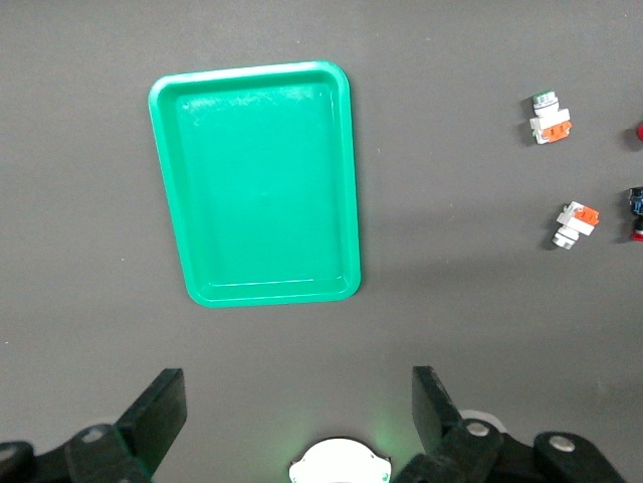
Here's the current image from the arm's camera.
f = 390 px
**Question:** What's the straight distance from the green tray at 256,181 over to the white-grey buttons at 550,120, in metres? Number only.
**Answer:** 0.399

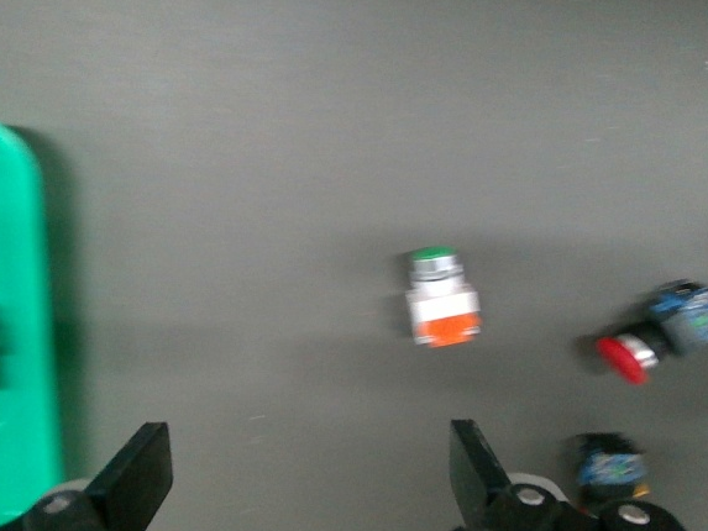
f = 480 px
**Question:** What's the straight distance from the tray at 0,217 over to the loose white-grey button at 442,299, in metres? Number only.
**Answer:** 0.303

